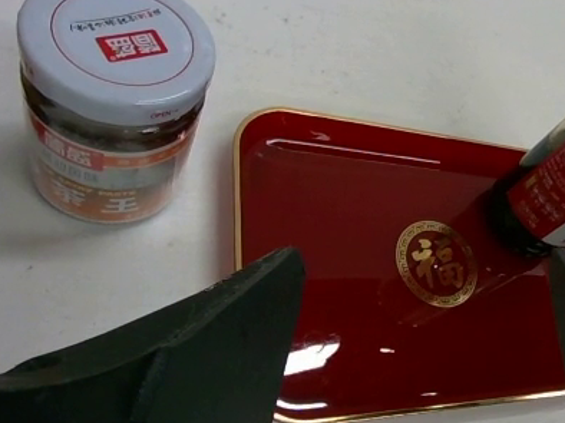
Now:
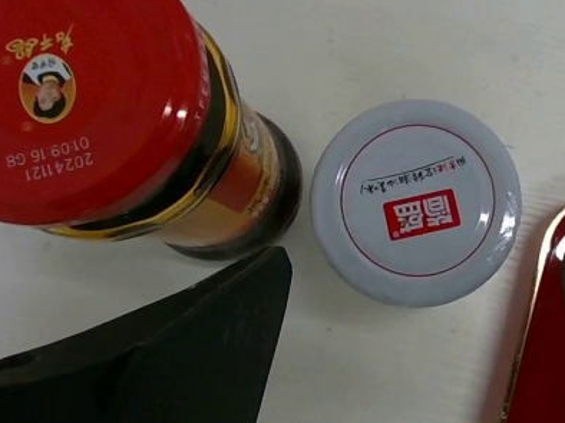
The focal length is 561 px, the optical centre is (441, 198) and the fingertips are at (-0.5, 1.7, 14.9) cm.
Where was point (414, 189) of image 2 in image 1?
[121, 29]
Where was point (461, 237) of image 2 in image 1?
[169, 61]
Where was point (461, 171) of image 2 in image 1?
[158, 18]
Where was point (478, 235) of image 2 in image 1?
[184, 60]
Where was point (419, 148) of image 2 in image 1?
[118, 3]
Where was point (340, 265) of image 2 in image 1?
[63, 80]
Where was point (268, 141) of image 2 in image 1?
out of view
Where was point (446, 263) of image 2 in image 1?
[160, 77]
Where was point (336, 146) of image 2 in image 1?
out of view
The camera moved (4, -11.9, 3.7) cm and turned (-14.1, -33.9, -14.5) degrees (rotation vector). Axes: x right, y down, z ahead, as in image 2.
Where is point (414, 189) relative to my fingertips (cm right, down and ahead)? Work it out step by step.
Same point in image 1: (121, 29)
Lens distortion: small
With the camera's turn undone = (121, 29) rotated by (14.1, 33.9, 14.5) degrees = (535, -143)
Parallax in y = -143 - 189 = -332 px
Pixels from centre = -143 - 198 = -341 px
Depth = (focal length * move down - pixels from centre * move ahead) / parallax = (561 * (-11.9) - (-341) * 3.7) / (-332) = (-6675.9 - (-1261.7)) / (-332) = -5414.2 / (-332) = 16.3 cm
Right of the camera = (x - centre x) * depth / focal length = (414 - 441) * 16.3 / 561 = -0.8 cm
Down from the camera = (y - centre y) * depth / focal length = (189 - 198) * 16.3 / 561 = -0.3 cm
From the fingertips = (right, down, depth) - fingertips = (-0.8, -0.3, 16.3) - (-0.5, 1.7, 14.9) = (-0.3, -2.0, 1.4) cm
Between the fingers? no
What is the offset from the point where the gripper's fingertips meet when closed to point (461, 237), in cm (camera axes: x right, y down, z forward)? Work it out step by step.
Same point in image 1: (169, 61)
Lens distortion: small
With the camera's turn undone = (169, 61) rotated by (14.1, 33.9, 14.5) degrees = (571, -107)
Parallax in y = -107 - 237 = -344 px
Pixels from centre = -107 - 198 = -305 px
Depth = (focal length * move down - pixels from centre * move ahead) / parallax = (561 * (-11.9) - (-305) * 3.7) / (-344) = (-6675.9 - (-1128.5)) / (-344) = -5547.4 / (-344) = 16.1 cm
Right of the camera = (x - centre x) * depth / focal length = (461 - 441) * 16.1 / 561 = 0.6 cm
Down from the camera = (y - centre y) * depth / focal length = (237 - 198) * 16.1 / 561 = 1.1 cm
From the fingertips = (right, down, depth) - fingertips = (0.6, 1.1, 16.1) - (-0.5, 1.7, 14.9) = (1.1, -0.6, 1.2) cm
Between the fingers? maybe
